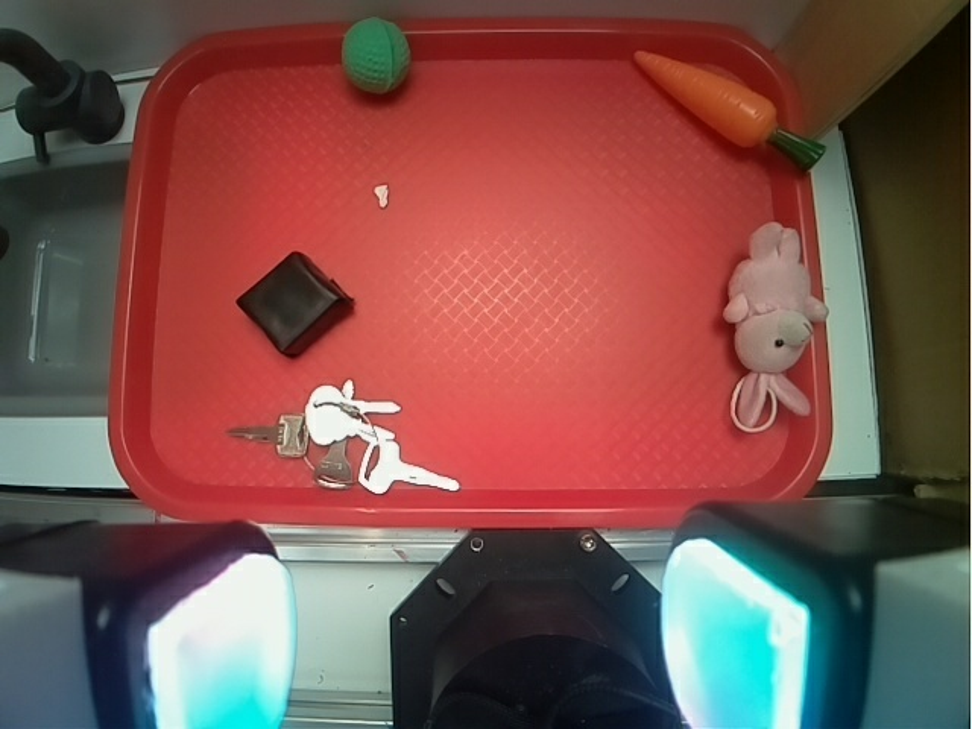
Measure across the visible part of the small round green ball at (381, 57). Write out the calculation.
Actual span ~ 4.5 cm
Opposite edges: (341, 46), (408, 65)
Apparent span = sqrt((408 - 341)**2 + (65 - 46)**2) = 70 px
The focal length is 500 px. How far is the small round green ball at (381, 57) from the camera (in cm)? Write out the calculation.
Depth = focal length * actual span / apparent span = 500 * 4.5 / 70 = 32.1 cm
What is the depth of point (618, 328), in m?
0.326
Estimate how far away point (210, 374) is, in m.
0.321
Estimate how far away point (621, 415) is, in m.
0.321
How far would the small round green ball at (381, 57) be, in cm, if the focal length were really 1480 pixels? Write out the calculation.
Depth = focal length * actual span / apparent span = 1480 * 4.5 / 70 = 95.1 cm
